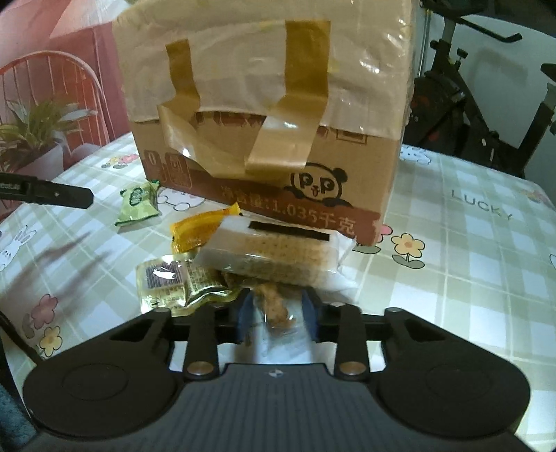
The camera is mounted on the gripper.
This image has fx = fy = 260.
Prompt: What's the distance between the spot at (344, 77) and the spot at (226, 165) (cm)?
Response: 8.6 centimeters

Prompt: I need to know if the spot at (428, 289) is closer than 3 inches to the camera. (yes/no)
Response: No

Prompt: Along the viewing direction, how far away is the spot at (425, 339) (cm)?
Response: 6.5 centimeters

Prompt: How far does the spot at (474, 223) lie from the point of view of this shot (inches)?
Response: 8.2 inches

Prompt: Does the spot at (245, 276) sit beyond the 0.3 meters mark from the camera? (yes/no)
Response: No

